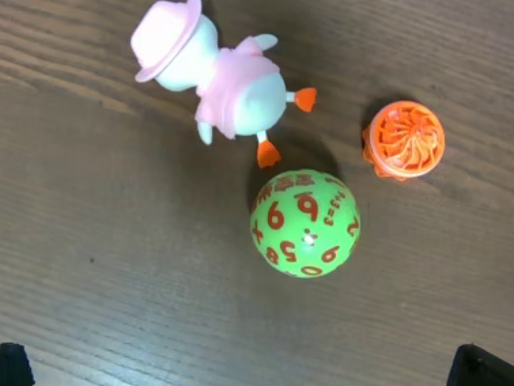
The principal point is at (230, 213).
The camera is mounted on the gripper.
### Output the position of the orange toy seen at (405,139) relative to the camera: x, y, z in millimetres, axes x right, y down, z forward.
(116, -49, 295)

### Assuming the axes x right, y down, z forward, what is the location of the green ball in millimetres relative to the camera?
(40, 4, 243)

